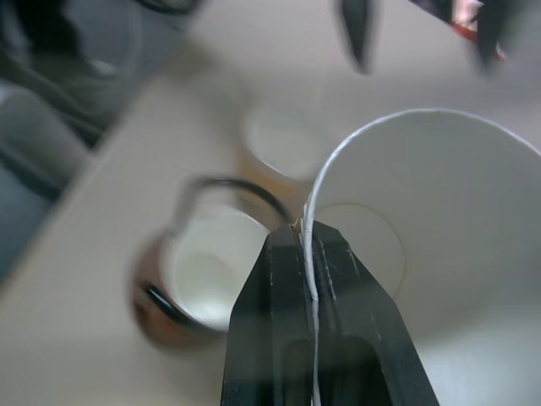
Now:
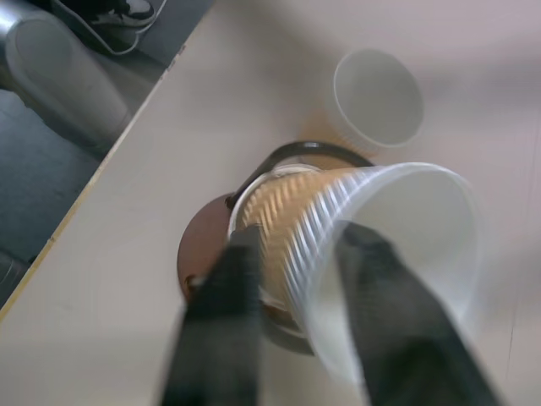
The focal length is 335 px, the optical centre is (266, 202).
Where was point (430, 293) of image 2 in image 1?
moved
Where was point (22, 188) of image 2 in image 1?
out of view
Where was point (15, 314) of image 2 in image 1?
out of view
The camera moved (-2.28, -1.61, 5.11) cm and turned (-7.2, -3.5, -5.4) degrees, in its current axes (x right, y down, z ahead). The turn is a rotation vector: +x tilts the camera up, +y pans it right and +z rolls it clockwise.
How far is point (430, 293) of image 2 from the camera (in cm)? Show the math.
Match in image 1: it moved, so can't triangulate
Depth by eye ~ 6.8 cm
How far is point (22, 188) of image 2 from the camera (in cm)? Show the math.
Match in image 1: out of view, so can't triangulate
Depth by eye ~ 85.5 cm
